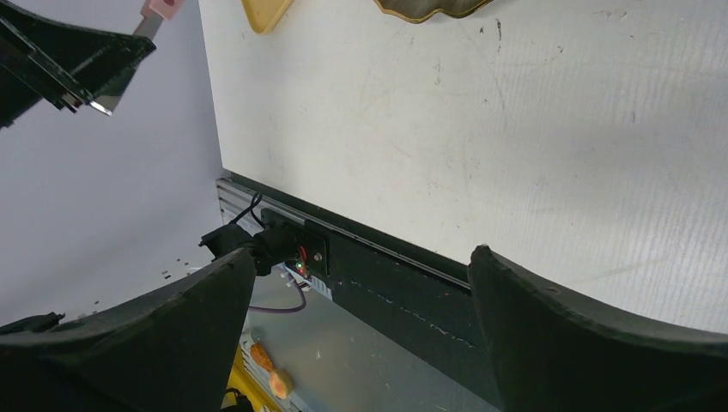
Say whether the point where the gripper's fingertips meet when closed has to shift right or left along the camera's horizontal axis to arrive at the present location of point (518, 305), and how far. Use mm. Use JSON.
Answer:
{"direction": "right", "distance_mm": 44}

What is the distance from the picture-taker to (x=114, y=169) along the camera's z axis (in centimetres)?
72.2

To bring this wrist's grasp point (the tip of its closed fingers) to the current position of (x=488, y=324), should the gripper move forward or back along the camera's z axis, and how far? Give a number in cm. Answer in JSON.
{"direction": "back", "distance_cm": 2.3}

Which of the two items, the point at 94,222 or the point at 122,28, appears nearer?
the point at 122,28

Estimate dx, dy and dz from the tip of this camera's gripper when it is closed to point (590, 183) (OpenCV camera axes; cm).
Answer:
(18.6, -3.9, 15.2)

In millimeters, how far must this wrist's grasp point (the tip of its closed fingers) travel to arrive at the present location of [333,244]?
442

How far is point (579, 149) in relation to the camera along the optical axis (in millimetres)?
300

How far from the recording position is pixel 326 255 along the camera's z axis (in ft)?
1.990

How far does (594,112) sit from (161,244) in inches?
33.40

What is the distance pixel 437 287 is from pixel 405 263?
55mm

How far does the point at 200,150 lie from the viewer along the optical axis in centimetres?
82.0

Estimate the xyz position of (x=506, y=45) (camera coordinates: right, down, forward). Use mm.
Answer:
(123, -142, 321)

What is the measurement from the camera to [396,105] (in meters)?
0.424

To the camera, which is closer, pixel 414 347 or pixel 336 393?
pixel 414 347

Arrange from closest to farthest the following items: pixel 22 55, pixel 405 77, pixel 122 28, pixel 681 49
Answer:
pixel 681 49 < pixel 22 55 < pixel 405 77 < pixel 122 28

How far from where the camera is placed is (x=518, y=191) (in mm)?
347

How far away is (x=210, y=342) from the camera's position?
0.348 feet

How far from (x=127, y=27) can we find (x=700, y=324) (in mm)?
889

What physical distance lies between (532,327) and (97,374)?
94 millimetres

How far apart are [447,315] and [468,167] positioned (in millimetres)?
187

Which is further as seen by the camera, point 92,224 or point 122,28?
point 92,224

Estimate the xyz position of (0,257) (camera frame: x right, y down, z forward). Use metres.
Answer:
(-0.642, 0.084, 0.649)

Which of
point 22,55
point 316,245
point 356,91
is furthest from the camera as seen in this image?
point 316,245

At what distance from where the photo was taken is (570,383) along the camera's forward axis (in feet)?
0.253

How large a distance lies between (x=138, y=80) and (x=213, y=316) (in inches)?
29.98

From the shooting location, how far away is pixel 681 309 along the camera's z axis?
10.98 inches

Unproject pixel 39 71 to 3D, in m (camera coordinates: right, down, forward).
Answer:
(-0.270, -0.114, 0.305)
